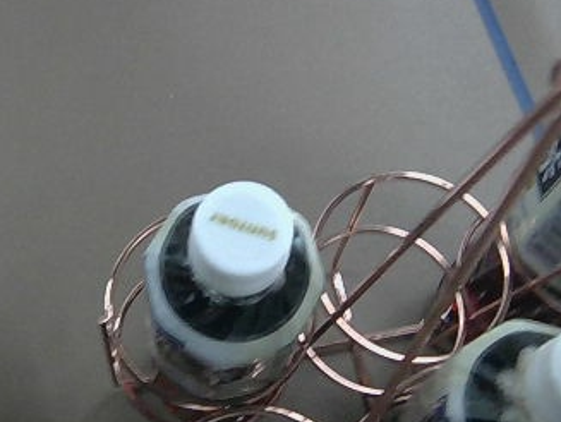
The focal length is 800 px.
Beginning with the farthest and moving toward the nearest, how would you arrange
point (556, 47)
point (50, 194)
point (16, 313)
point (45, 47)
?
point (556, 47) > point (45, 47) > point (50, 194) > point (16, 313)

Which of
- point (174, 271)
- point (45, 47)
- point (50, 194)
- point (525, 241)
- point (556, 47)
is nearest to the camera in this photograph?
point (174, 271)

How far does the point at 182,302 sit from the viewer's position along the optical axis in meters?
0.26

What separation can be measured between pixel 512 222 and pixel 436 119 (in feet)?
0.57

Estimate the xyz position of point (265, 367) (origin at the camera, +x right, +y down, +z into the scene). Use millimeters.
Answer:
(-5, 54, 277)

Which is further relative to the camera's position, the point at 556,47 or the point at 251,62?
the point at 556,47

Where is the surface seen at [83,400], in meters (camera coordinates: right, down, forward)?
(-0.104, 0.100, 0.414)

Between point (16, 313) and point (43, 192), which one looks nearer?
point (16, 313)

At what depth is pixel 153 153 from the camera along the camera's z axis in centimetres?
48.6

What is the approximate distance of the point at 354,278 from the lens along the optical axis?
465 millimetres

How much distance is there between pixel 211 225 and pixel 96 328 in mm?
226

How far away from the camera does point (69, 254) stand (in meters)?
0.45

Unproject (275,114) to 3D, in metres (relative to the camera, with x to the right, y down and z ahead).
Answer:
(-0.003, -0.062, 0.510)

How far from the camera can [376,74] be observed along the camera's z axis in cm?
53.3

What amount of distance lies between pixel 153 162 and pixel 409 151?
0.16 meters

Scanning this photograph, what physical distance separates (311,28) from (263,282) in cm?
34.2

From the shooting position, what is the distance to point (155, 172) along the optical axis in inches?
18.92

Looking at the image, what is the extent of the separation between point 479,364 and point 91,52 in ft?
1.14

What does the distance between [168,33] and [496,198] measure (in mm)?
234

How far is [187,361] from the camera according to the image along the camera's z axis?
10.65 inches

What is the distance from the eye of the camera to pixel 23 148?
0.48m

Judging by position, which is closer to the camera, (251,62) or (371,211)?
(371,211)

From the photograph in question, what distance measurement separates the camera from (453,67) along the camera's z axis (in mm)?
543
